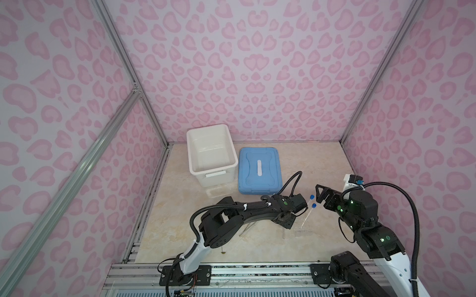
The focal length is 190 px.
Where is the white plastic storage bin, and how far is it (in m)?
(212, 157), 1.158 m
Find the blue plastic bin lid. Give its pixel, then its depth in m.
(259, 168), 1.079 m
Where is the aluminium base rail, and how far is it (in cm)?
(292, 276), 76.0 cm
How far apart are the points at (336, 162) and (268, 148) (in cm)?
41.7
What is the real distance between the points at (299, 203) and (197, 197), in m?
0.539
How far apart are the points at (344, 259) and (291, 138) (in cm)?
76.9
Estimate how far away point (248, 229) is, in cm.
87.3
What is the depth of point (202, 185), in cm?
101.8
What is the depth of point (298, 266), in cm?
78.1
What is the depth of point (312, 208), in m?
0.784
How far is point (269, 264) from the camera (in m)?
0.780
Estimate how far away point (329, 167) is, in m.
1.100
